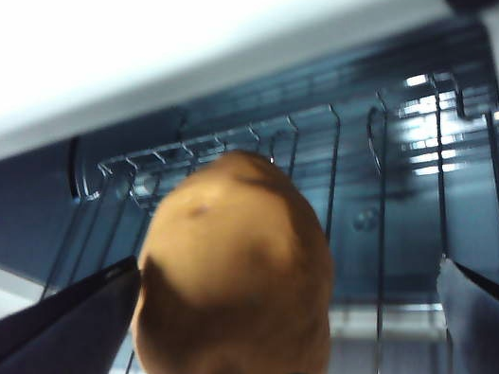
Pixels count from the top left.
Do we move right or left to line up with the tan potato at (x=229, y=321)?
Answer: Horizontally, the tan potato is offset from the gripper to the left.
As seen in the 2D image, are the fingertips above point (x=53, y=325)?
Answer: Yes.
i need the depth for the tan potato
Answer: The depth at the tan potato is 10.8 cm.
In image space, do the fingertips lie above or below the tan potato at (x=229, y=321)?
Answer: In the photo, the fingertips are above the tan potato at (x=229, y=321).
